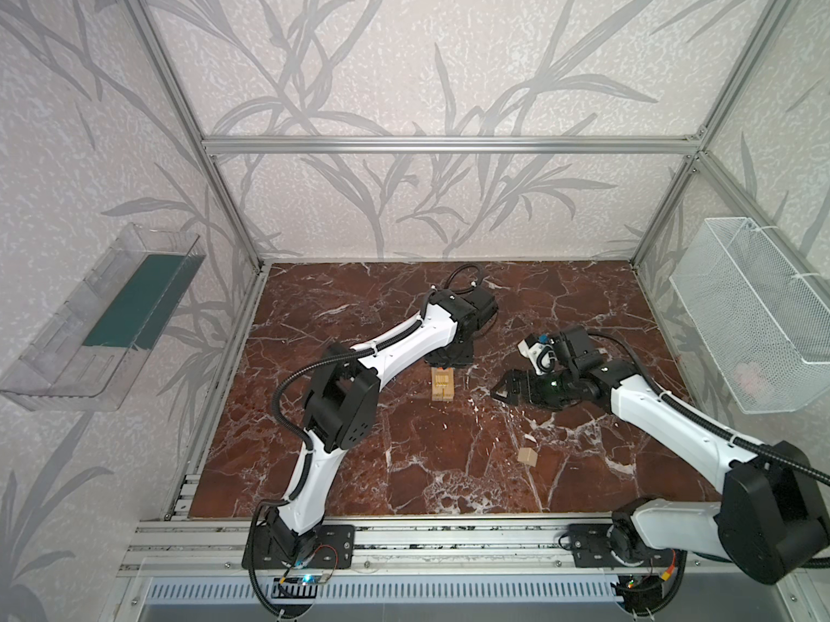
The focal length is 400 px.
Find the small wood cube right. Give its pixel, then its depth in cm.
(527, 455), 85.0 cm
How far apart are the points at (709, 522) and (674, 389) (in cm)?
53.8
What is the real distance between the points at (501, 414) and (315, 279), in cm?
66.5
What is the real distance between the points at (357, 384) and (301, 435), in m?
0.119
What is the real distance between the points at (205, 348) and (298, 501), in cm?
58.1
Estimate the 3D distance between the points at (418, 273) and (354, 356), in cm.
69.3
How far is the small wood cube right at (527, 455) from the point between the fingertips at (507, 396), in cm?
13.4
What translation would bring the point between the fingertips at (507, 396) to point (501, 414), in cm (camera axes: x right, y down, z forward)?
0.1, 6.1, 8.4
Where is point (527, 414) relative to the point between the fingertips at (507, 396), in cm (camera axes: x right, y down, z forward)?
6.2, 6.3, 8.4
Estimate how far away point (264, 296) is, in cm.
116.2
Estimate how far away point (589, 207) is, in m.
1.150
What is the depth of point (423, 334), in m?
0.611
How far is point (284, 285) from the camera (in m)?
1.185
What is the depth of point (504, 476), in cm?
83.9
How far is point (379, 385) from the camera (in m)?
0.525
